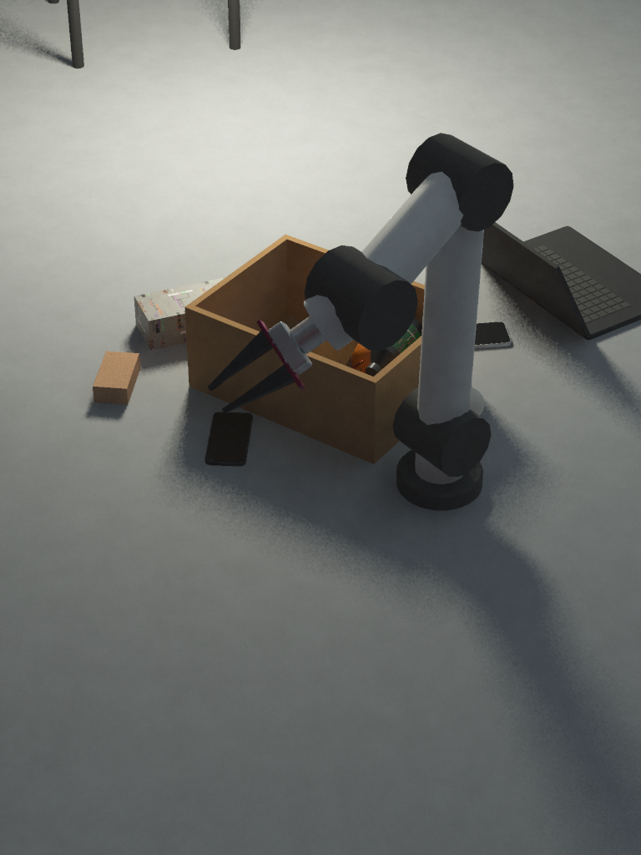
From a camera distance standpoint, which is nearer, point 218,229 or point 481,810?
point 481,810

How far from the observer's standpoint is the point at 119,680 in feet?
9.020

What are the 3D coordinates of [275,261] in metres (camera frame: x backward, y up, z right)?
(-3.425, 0.305, -0.082)

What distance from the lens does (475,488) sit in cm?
306.6

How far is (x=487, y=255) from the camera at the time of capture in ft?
11.851

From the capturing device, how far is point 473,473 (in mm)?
3089

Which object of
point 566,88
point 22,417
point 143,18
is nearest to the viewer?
point 22,417

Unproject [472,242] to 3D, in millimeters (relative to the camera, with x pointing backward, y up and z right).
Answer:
(-2804, 279, 230)

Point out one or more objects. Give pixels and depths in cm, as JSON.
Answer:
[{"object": "phone", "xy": [229, 439], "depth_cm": 320.8}, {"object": "box", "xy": [116, 377], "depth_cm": 331.0}]

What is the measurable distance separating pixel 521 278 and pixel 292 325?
1.457 ft

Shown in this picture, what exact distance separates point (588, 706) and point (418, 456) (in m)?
0.555

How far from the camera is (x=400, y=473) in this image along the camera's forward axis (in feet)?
10.132

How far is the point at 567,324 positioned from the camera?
11.484 ft

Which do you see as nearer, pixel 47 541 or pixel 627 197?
pixel 47 541

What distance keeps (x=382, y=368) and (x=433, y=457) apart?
30.0 centimetres

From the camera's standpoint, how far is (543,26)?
4.565m

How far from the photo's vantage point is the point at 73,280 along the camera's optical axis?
3.635 m

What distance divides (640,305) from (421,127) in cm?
83.7
